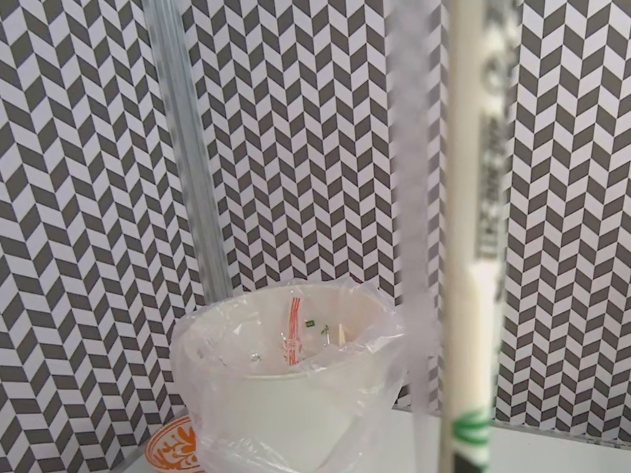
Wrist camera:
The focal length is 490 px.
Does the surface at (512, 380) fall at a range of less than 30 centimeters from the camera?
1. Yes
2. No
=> 2
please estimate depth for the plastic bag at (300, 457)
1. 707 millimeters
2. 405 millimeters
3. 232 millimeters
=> 2
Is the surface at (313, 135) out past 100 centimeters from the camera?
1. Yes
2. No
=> 2
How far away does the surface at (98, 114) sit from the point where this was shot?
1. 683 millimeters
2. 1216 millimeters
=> 1
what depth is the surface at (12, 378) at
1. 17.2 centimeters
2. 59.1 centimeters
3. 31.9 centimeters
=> 2
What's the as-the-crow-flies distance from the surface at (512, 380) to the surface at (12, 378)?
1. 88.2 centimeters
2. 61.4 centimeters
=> 2
